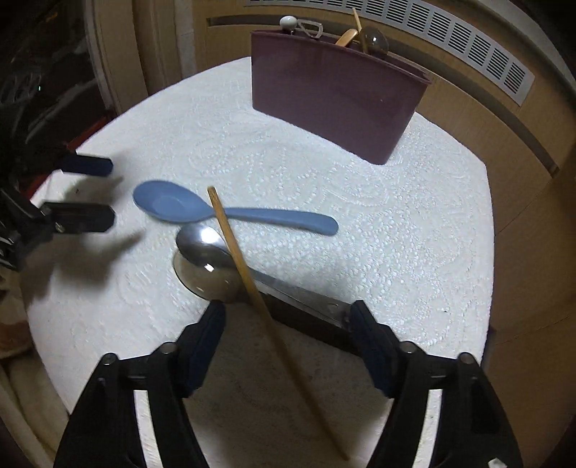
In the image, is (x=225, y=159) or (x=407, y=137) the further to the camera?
(x=407, y=137)

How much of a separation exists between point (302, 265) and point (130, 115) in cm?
34.5

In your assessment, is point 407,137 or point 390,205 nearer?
point 390,205

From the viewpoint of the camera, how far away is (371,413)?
100 millimetres

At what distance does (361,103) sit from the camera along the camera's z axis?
0.530 feet

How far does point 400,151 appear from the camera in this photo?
0.735ft

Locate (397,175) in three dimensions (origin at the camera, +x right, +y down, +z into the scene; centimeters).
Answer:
(11.4, -7.0, 20.0)

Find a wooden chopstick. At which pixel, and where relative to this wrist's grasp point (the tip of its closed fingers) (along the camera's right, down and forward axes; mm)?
[248, 281], offset (-24, -14, 4)

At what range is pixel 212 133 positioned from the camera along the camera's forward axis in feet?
0.684

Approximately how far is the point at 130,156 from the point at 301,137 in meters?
0.192

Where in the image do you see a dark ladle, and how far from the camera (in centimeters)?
(205, 278), 13.1 centimeters

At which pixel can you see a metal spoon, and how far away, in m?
[201, 243], 0.141 m

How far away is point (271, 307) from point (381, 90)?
18.9cm

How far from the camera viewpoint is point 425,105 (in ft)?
0.932

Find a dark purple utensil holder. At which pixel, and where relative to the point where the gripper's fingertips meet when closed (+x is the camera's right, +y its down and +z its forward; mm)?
[335, 97], offset (45, -174, 42)

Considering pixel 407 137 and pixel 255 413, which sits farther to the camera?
pixel 407 137

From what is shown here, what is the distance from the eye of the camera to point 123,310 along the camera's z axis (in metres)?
0.117

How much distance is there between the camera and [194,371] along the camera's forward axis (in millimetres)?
67

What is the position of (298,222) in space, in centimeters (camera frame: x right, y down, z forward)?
(0.9, -1.6, 15.5)

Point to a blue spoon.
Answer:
(201, 211)

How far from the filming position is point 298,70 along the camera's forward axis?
16.7 cm

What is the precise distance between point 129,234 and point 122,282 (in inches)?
1.59
